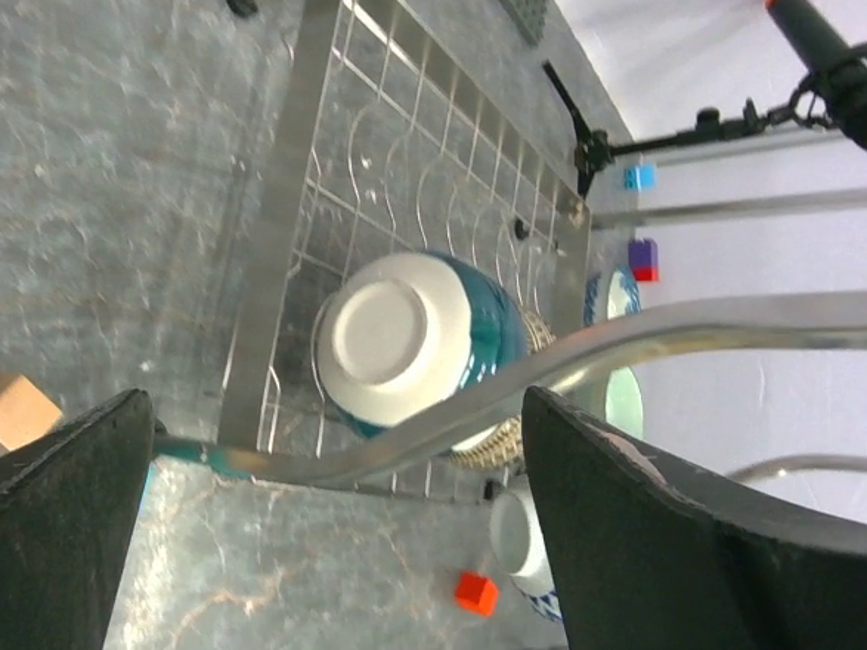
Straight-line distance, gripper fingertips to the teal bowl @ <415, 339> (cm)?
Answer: 16.3 centimetres
